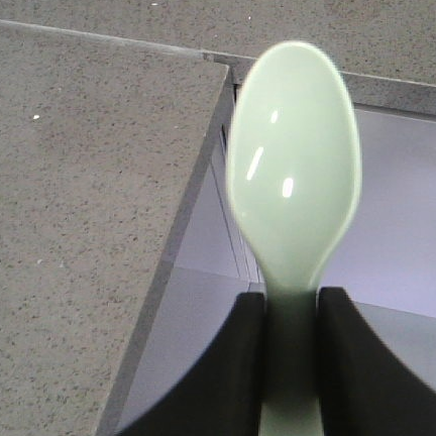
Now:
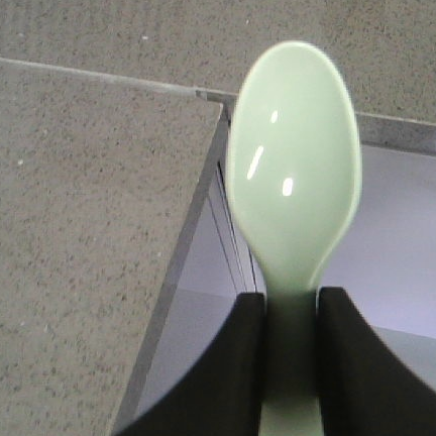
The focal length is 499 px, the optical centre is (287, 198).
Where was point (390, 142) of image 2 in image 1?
[388, 105]
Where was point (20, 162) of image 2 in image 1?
[36, 117]
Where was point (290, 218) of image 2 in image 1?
moved
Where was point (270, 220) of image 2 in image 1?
moved
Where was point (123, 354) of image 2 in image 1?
[135, 289]
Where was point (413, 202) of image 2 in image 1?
[410, 169]
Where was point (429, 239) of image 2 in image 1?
[426, 209]
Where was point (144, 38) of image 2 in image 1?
[154, 5]
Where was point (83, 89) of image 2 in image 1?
[95, 51]
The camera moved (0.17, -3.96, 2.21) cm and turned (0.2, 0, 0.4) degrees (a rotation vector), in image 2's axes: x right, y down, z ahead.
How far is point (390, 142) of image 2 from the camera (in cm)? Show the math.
Same point in image 1: (388, 105)
Lens distortion: small
Without the rotation = (388, 105) rotated by (-0.2, 0, -0.4) degrees = (387, 106)
Disparity in y = 106 − 142 = -36 px
Pixels from centre = 106 − 198 = -92 px
Depth = (focal length × move down − pixels from centre × move ahead) / disparity = (499 × (-3.96) − (-92) × 2.21) / (-36) = (-1976.04 − (-203.32)) / (-36) = -1772.72 / (-36) = 49.2 cm
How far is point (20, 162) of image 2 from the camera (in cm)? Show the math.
Same point in image 1: (36, 117)
Lens distortion: small
Without the rotation = (36, 117) rotated by (-0.2, 0, -0.4) degrees = (36, 121)
Disparity in y = 121 − 162 = -41 px
Pixels from centre = 121 − 198 = -77 px
Depth = (focal length × move down − pixels from centre × move ahead) / disparity = (499 × (-3.96) − (-77) × 2.21) / (-41) = (-1976.04 − (-170.17)) / (-41) = -1805.87 / (-41) = 44.0 cm
